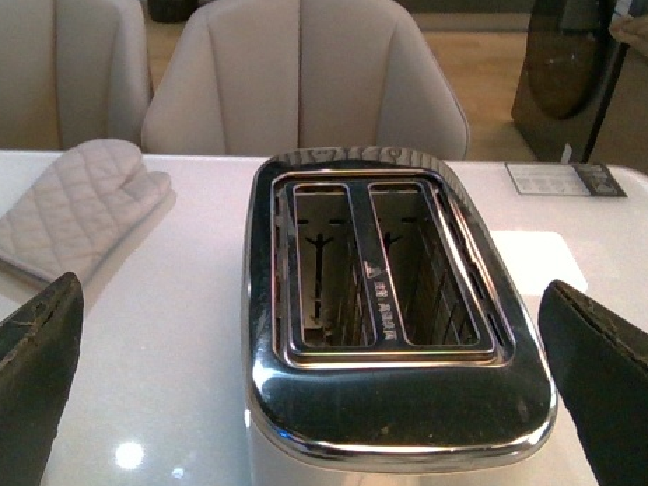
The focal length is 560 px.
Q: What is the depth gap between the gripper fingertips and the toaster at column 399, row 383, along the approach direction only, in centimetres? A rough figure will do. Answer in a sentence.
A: The forward distance from the fingertips along the gripper's pointing direction to the toaster at column 399, row 383 is 10 cm.
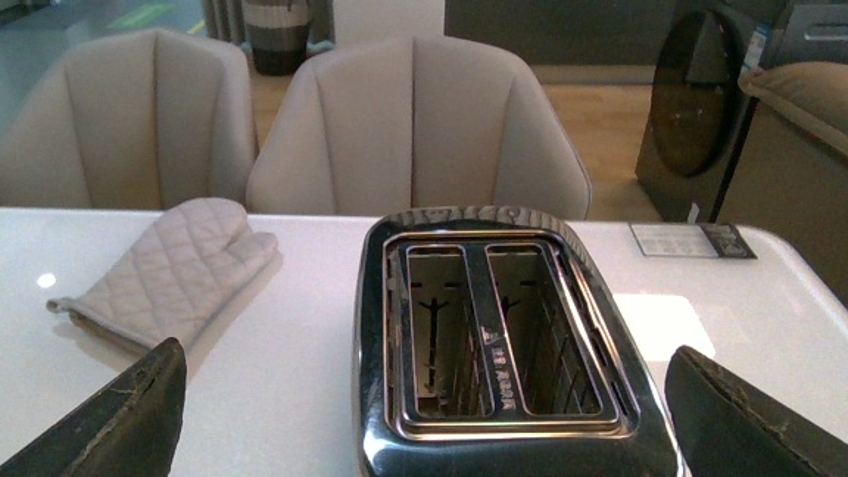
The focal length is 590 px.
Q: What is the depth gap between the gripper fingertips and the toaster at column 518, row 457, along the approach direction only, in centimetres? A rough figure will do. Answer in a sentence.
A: The forward distance from the fingertips along the gripper's pointing direction to the toaster at column 518, row 457 is 10 cm.
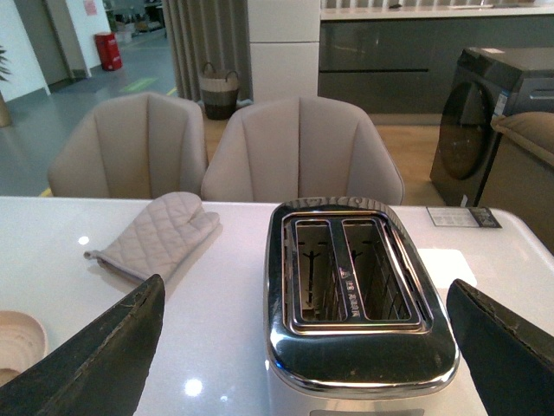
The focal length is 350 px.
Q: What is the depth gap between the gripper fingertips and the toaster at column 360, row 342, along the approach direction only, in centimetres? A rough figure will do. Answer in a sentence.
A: The forward distance from the fingertips along the gripper's pointing direction to the toaster at column 360, row 342 is 10 cm.
